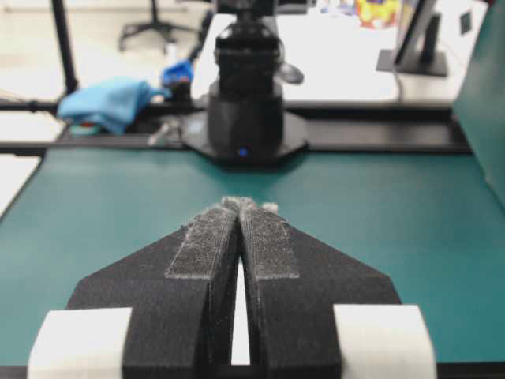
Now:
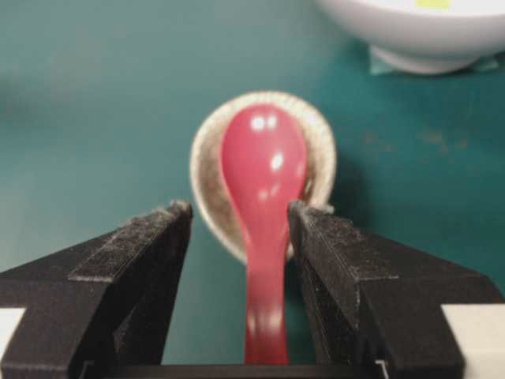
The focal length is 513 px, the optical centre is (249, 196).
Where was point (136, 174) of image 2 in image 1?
out of view
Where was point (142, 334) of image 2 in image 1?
on the gripper
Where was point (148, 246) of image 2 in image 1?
on the gripper
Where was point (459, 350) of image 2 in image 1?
on the gripper
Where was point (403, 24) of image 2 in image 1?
out of view
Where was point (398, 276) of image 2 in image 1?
on the gripper
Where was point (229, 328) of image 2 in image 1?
out of view
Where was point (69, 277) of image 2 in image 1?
on the gripper
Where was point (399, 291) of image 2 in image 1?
on the gripper
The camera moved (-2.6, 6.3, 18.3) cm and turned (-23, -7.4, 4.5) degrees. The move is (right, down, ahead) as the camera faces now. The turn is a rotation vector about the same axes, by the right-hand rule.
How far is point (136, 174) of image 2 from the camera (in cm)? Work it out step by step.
Match in image 1: out of view, so can't triangulate
Depth ≈ 25.6 cm
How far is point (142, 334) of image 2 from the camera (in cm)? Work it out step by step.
Match in image 1: it moves with the camera, so can't triangulate
Depth ≈ 11.9 cm
